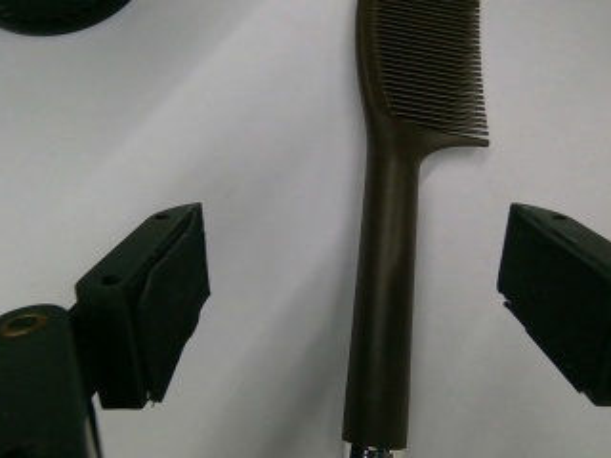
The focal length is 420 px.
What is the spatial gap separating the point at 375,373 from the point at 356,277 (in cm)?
3.6

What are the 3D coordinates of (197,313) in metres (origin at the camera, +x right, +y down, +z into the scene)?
(-0.025, 0.020, 0.097)

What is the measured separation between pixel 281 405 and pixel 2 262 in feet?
0.357

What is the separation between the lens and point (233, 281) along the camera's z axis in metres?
0.146

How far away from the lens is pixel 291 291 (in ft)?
0.476

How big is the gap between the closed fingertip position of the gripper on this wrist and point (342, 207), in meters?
0.043

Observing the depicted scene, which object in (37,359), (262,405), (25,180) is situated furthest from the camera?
(25,180)

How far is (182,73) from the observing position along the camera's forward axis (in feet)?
0.552

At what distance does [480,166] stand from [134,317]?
135 mm

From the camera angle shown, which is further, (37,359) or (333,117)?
(333,117)

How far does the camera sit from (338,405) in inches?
5.32

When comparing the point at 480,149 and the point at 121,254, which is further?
the point at 480,149

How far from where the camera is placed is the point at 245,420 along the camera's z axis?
13.4cm

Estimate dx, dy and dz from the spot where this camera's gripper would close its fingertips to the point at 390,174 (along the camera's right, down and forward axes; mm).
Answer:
(13, -21, 30)

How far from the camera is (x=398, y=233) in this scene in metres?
0.136

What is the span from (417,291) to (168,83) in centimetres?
12.5

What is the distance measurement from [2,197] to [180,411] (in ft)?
0.331

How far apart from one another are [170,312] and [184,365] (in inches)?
2.54

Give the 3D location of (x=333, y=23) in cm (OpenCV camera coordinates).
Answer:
(1.2, -8.7, 17.4)

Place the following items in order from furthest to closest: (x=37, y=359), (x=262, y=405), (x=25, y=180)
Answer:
(x=25, y=180) > (x=262, y=405) > (x=37, y=359)

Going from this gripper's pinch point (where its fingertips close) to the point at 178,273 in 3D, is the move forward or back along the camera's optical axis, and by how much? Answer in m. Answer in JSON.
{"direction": "back", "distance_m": 0.024}

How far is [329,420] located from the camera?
0.134 metres

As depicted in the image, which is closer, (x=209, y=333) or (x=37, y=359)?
(x=37, y=359)

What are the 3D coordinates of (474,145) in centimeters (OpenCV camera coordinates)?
(6.5, -3.2, 15.5)

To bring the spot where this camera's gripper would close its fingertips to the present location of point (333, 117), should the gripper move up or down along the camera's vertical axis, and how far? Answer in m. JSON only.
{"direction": "up", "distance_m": 0.046}

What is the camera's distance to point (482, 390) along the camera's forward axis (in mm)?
136

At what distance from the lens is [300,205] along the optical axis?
0.503 ft
